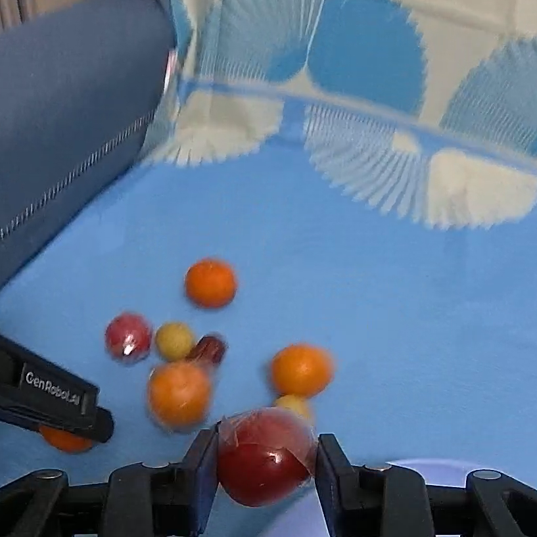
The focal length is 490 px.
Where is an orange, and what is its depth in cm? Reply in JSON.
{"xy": [303, 370], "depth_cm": 29.4}
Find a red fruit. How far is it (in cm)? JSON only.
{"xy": [266, 450], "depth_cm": 12.9}
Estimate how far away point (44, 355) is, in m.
0.329
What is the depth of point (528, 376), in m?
0.317
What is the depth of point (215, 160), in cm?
50.5
